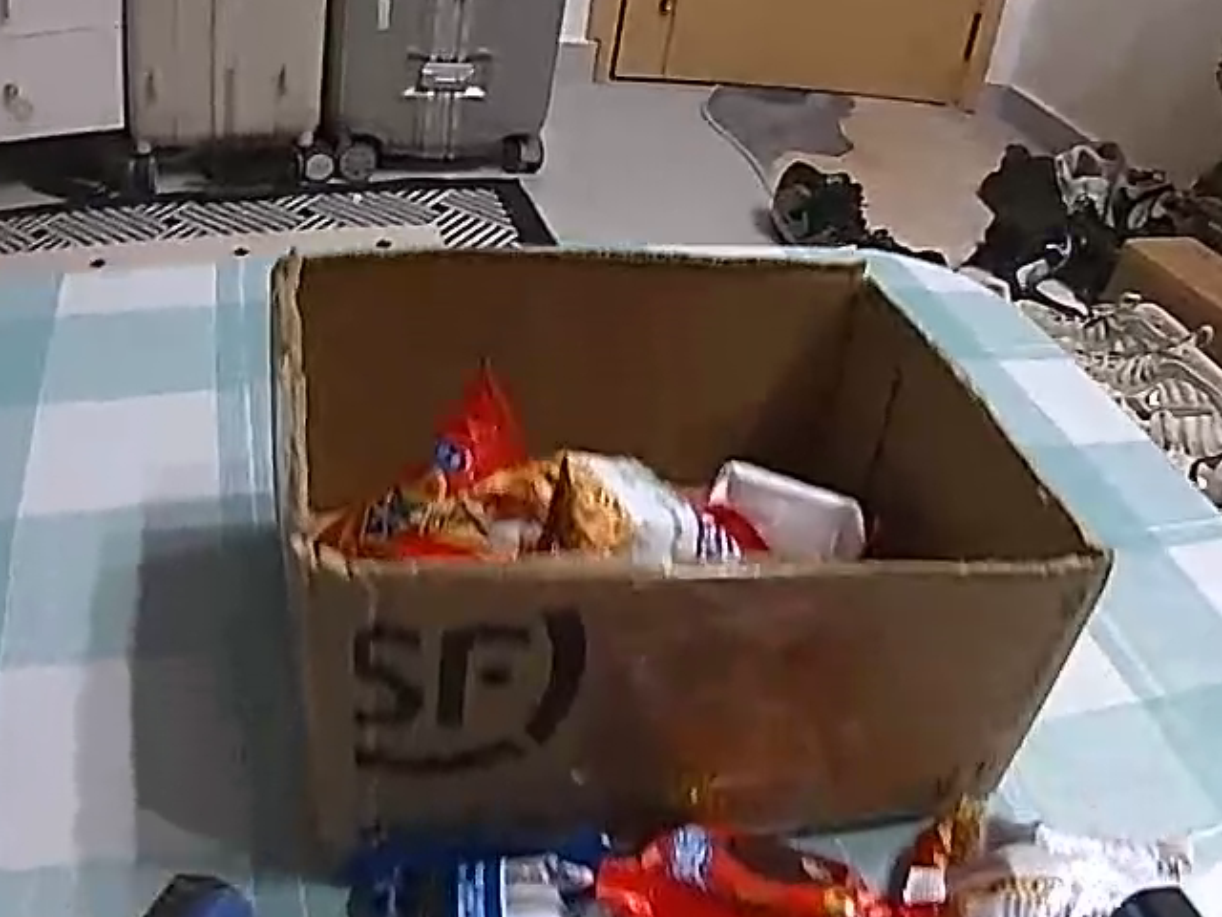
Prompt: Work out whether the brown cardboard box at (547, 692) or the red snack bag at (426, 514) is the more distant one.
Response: The red snack bag

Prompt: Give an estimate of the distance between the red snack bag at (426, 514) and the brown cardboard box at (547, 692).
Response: 7.3cm

